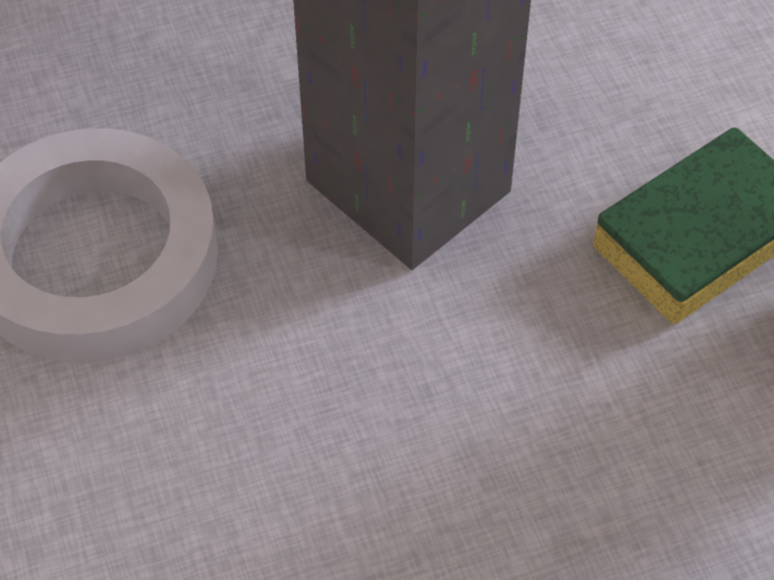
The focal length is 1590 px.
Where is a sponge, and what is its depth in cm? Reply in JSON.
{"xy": [694, 225], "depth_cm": 71.6}
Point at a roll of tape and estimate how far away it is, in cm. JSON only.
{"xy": [130, 304], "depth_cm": 69.4}
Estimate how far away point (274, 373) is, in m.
0.70
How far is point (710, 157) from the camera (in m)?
0.74
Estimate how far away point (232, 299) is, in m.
0.72
